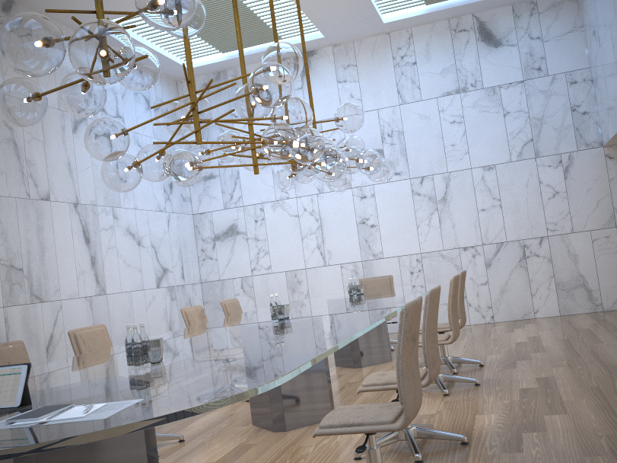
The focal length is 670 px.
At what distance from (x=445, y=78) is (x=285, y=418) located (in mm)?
7464

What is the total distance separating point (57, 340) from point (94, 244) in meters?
1.55

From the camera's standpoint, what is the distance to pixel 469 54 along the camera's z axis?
1097cm

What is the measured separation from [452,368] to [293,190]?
5703 mm

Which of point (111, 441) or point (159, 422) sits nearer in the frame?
point (159, 422)

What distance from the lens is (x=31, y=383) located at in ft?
10.8

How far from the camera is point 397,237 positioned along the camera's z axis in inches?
443

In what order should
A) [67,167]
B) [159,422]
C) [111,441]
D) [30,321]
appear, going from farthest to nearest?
[67,167] → [30,321] → [111,441] → [159,422]

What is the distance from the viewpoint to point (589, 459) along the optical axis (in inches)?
143

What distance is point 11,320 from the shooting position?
754 cm

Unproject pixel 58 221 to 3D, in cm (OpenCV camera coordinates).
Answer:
(-318, -12, 857)

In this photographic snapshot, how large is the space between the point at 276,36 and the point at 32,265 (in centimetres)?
399

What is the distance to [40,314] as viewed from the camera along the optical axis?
8.01m

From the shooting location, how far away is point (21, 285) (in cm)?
777

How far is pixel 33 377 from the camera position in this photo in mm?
3584

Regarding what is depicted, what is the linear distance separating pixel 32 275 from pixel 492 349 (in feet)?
18.1

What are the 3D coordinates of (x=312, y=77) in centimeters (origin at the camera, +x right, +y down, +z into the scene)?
(7, -268, 1171)

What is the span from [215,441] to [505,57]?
8113mm

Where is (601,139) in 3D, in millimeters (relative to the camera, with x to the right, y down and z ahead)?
(4510, -1412, 10381)

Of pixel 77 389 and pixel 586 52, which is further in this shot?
pixel 586 52

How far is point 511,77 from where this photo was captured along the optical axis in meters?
10.8

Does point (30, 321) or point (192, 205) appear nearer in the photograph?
point (30, 321)

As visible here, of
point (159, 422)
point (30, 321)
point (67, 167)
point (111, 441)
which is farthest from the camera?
point (67, 167)
